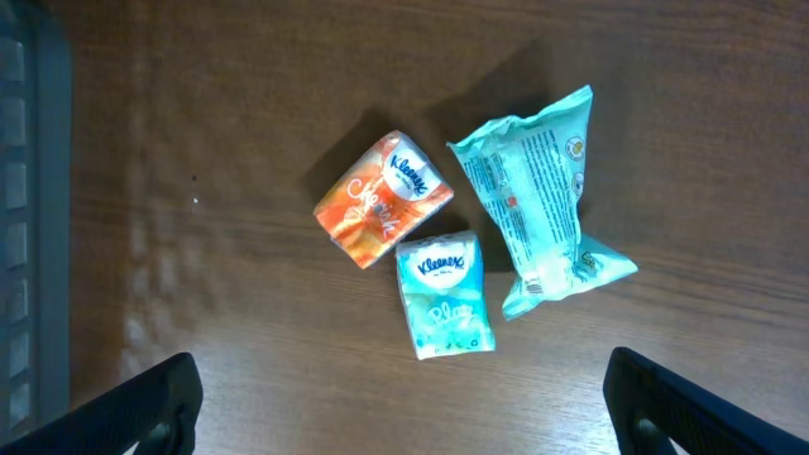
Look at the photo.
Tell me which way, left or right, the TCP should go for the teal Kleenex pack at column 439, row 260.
Right.

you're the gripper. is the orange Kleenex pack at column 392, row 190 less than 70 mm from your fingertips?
No.

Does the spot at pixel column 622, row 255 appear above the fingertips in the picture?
Yes.

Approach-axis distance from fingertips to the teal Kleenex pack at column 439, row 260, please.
Roughly 146 mm.

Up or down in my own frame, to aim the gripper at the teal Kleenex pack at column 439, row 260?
Down.

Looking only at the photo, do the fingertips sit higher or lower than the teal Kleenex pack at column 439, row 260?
Lower.

